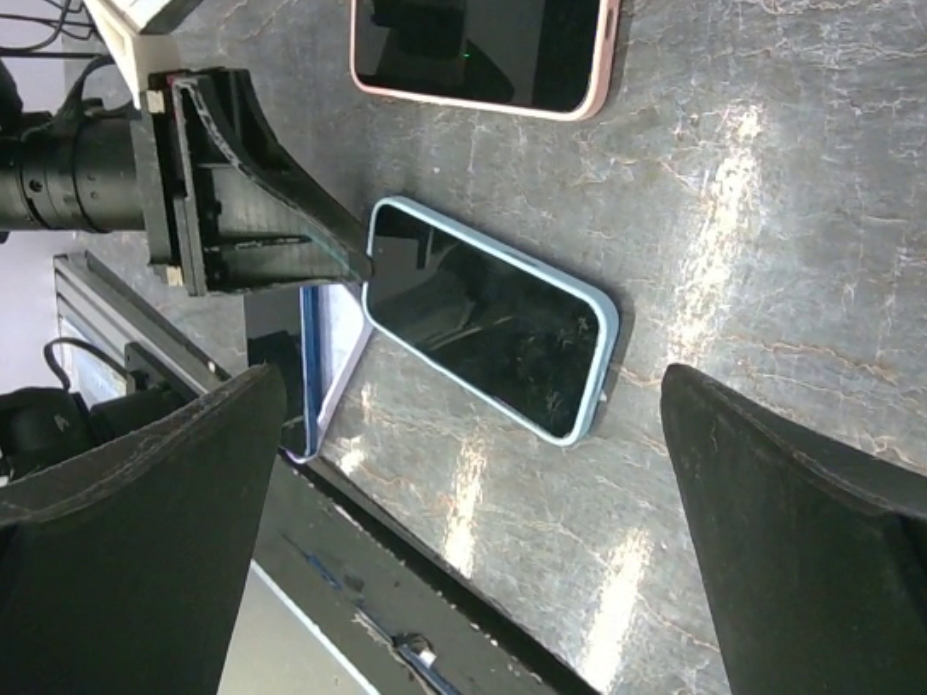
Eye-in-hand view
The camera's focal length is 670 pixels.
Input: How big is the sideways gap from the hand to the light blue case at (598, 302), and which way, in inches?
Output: right 2.0
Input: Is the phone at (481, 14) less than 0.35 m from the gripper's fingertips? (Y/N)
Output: Y
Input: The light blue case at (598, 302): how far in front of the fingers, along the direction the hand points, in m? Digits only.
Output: 0.092
